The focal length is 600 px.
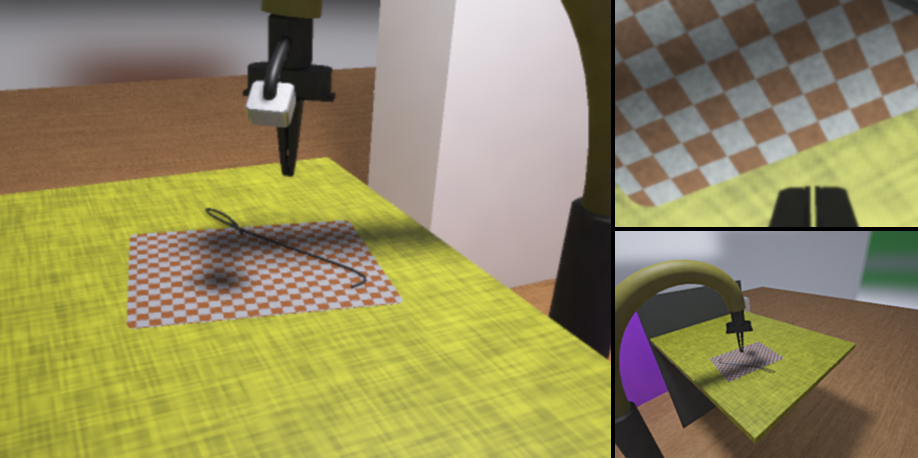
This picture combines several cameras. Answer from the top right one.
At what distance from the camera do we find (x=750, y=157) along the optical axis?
214 millimetres

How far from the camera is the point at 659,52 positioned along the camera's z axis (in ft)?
0.64

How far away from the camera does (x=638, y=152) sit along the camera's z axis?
215 mm

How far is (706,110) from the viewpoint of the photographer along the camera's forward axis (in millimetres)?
205
